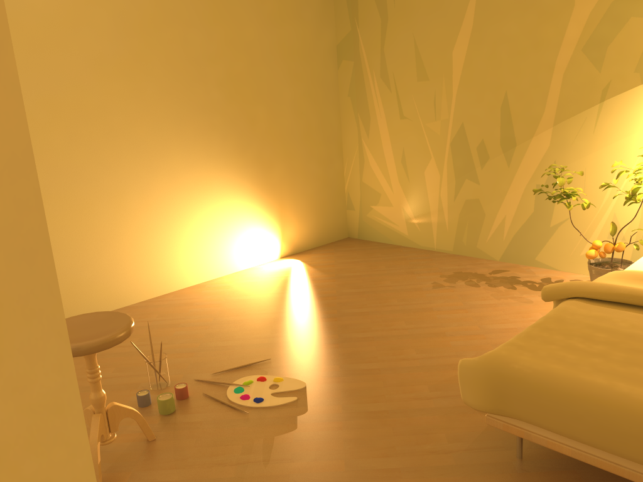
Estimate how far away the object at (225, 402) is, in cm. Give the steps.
Opposite edges: (203, 393), (248, 413)
True span ≈ 22.3 cm
Span in pixels = √((248 − 203)² + (413 − 393)²) = 49 px
Focal length ≈ 560 px
Depth = focal length × true span ÷ span in pixels = 560 × 22.3 ÷ 49 = 254.9 cm
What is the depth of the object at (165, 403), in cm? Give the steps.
Opposite edges: (166, 392), (166, 415)
True span ≈ 10.1 cm
Span in pixels = 415 − 392 = 23 px
Depth = focal length × true span ÷ span in pixels = 560 × 10.1 ÷ 23 = 245.9 cm
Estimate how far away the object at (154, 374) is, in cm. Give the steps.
Opposite edges: (158, 362), (163, 389)
True span ≈ 13.5 cm
Span in pixels = √((163 − 158)² + (389 − 362)²) = 27 px
Depth = focal length × true span ÷ span in pixels = 560 × 13.5 ÷ 27 = 280.0 cm
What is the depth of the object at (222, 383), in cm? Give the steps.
Opposite edges: (195, 380), (249, 386)
True span ≈ 26.6 cm
Span in pixels = √((249 − 195)² + (386 − 380)²) = 54 px
Depth = focal length × true span ÷ span in pixels = 560 × 26.6 ÷ 54 = 275.9 cm
